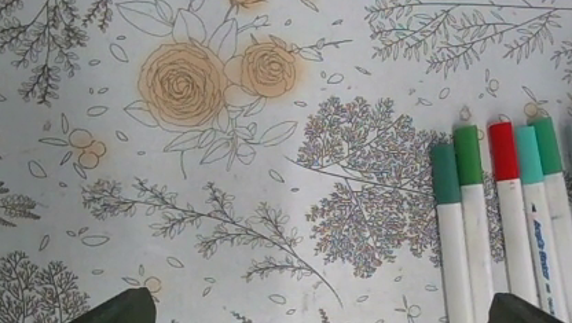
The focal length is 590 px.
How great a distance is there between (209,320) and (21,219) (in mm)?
93

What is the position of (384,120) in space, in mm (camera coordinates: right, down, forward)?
(50, -20, 301)

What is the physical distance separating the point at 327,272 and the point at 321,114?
7.8 cm

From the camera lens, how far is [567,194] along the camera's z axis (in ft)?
1.02

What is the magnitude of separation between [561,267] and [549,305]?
0.88 inches

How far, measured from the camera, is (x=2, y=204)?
26.1 cm

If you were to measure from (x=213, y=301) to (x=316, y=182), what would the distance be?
76mm

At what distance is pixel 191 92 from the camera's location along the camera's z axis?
28.2 centimetres

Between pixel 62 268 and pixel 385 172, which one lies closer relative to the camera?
pixel 62 268

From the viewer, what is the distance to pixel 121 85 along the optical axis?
0.904ft

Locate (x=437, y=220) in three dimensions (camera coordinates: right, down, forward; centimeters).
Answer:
(7.9, 3.1, 30.1)

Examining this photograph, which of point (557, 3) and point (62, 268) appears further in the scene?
point (557, 3)

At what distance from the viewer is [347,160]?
0.29m

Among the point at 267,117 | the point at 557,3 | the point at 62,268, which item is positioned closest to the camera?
the point at 62,268

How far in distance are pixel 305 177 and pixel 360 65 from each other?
0.06 m

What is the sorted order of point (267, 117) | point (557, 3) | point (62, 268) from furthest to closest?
point (557, 3) → point (267, 117) → point (62, 268)

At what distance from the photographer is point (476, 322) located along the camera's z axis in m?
0.29

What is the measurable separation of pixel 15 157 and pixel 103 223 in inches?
1.78

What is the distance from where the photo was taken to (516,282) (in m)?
0.30

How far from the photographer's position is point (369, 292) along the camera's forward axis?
292 millimetres

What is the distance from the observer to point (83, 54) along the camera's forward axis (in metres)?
0.27

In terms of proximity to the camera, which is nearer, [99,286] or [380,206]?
[99,286]

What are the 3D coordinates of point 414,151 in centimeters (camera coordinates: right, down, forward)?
(6.7, -0.5, 30.3)
